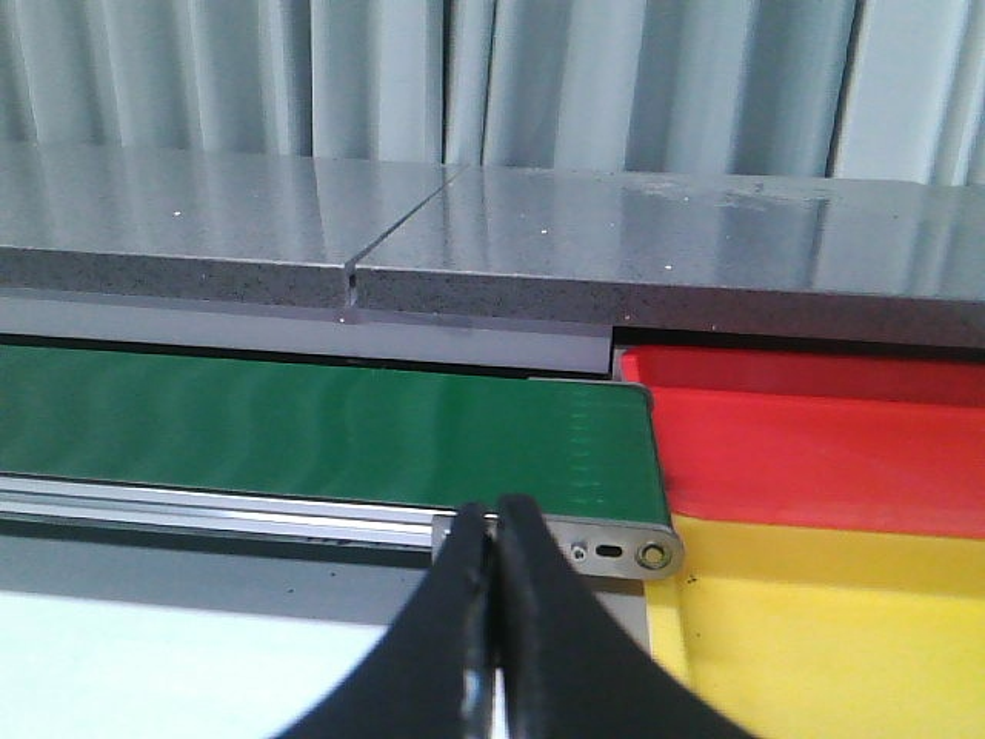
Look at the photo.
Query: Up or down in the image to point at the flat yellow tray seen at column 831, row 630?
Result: Down
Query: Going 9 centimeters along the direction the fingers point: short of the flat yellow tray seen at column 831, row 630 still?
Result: Yes
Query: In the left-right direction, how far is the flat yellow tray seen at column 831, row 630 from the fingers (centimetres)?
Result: 16.4 centimeters right
